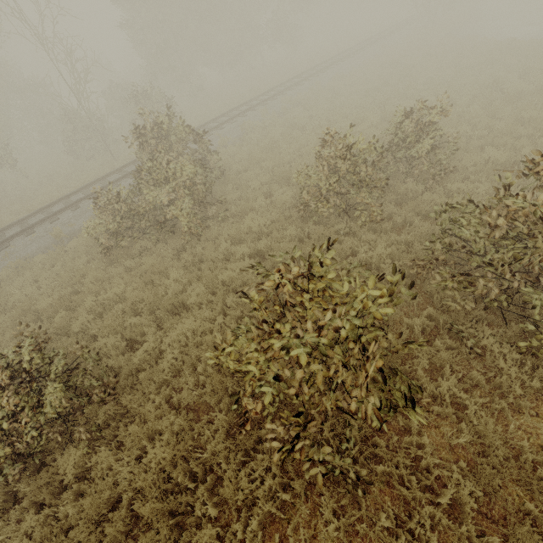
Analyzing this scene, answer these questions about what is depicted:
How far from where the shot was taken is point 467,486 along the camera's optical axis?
139 inches

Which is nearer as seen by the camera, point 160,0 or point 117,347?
point 117,347

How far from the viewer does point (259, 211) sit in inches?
384

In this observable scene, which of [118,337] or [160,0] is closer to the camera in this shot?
[118,337]

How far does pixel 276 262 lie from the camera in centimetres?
766

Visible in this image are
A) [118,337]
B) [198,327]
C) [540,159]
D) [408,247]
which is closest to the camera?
[540,159]

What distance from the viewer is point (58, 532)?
4.15 metres

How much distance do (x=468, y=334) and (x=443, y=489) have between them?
92.7 inches

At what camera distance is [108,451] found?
4832mm

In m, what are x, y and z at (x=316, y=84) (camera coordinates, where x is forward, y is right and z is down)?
(19.23, 3.16, -13.25)

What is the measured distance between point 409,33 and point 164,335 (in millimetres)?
34525

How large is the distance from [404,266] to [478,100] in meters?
11.1

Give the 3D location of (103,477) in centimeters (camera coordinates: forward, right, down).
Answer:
(496, -307, 376)

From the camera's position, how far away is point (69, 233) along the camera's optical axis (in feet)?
38.0

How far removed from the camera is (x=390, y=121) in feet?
26.8

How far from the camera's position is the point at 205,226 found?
9.98 m

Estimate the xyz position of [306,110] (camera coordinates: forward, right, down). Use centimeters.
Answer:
(1631, 212, -966)

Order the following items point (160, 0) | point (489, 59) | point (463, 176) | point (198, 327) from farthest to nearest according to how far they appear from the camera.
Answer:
point (160, 0) → point (489, 59) → point (463, 176) → point (198, 327)

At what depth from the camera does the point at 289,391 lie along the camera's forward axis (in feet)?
8.16

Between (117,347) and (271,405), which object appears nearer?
(271,405)

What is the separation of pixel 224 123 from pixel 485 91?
13.5 meters

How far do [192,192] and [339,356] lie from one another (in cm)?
779
